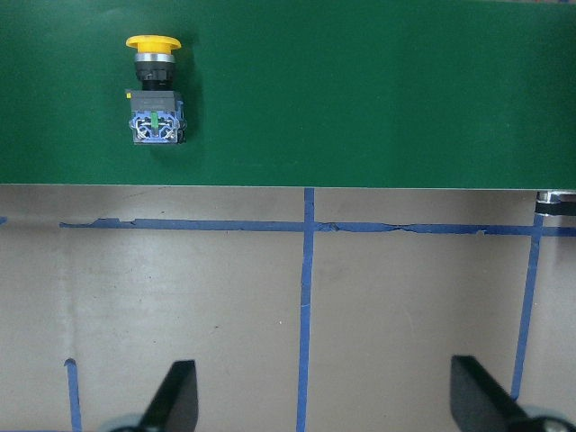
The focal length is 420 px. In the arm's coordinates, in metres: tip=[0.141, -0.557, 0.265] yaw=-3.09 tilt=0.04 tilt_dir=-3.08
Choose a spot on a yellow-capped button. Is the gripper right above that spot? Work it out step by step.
Yellow-capped button: at (157, 44)
Spot straight below the gripper: (294, 246)
Gap right in the image ≈ -0.101 m
Gap up in the image ≈ 0.171 m
Image right, in the arm's axes = (cos(yaw), sin(yaw)) = (cos(-3.09), sin(-3.09)) = (-0.999, -0.052)
Image up, in the arm's axes = (-sin(yaw), cos(yaw)) = (0.052, -0.999)
Move = gap right × image right + gap up × image up = -0.101 × (-0.999, -0.052) + 0.171 × (0.052, -0.999) = (0.110, -0.166) m
Goal = tip + move = (0.141, -0.557) + (0.110, -0.166) = (0.251, -0.723) m
Distance to move = √(0.110² + (-0.166)²) = 0.199 m
Lined up (within 0.02 m)? 0.199 ≥ 0.02, so no
